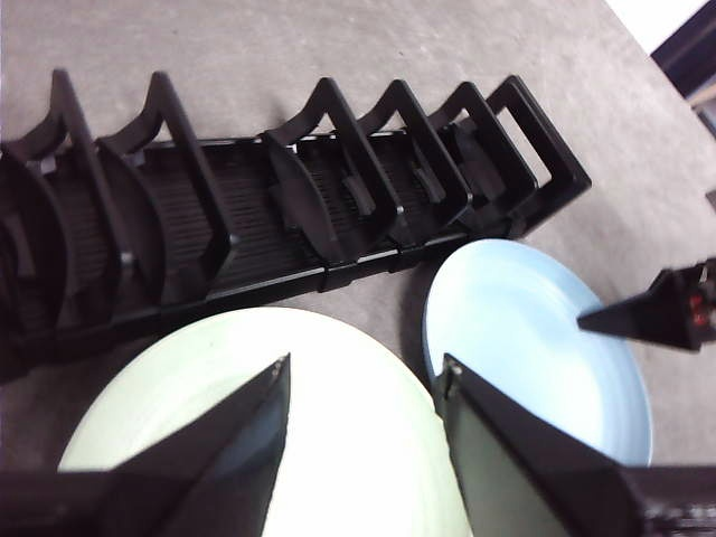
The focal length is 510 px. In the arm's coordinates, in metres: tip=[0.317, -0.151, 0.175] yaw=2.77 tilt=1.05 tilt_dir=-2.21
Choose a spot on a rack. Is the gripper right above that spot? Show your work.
Rack: at (291, 214)
Where the gripper would land: (224, 517)
Error right in the picture: about 0.010 m
Error up in the picture: about 0.178 m
Picture right, in the arm's axes = (cos(yaw), sin(yaw)) = (cos(2.77), sin(2.77)) = (-0.932, 0.363)
Picture up, in the arm's axes = (-sin(yaw), cos(yaw)) = (-0.363, -0.932)
Move = error right * picture right + error up * picture up = 0.010 * (-0.932, 0.363) + 0.178 * (-0.363, -0.932) = (-0.074, -0.162) m
New position = tip + move = (0.317, -0.151) + (-0.074, -0.162) = (0.243, -0.313) m
Distance to move = sqrt((-0.074)^2 + (-0.162)^2) = 0.178 m
Lined up (within 0.02 m)? 0.178 >= 0.02, so no
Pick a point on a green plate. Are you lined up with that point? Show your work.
Green plate: at (336, 446)
Where the gripper would land: (224, 517)
Error right in the picture: about 0.056 m
Error up in the picture: about 0.039 m
Picture right, in the arm's axes = (cos(yaw), sin(yaw)) = (cos(2.77), sin(2.77)) = (-0.932, 0.363)
Picture up, in the arm's axes = (-sin(yaw), cos(yaw)) = (-0.363, -0.932)
Move = error right * picture right + error up * picture up = 0.056 * (-0.932, 0.363) + 0.039 * (-0.363, -0.932) = (-0.066, -0.016) m
New position = tip + move = (0.317, -0.151) + (-0.066, -0.016) = (0.251, -0.167) m
Distance to move = sqrt((-0.066)^2 + (-0.016)^2) = 0.068 m
Lined up (within 0.02 m)? 0.068 >= 0.02, so no
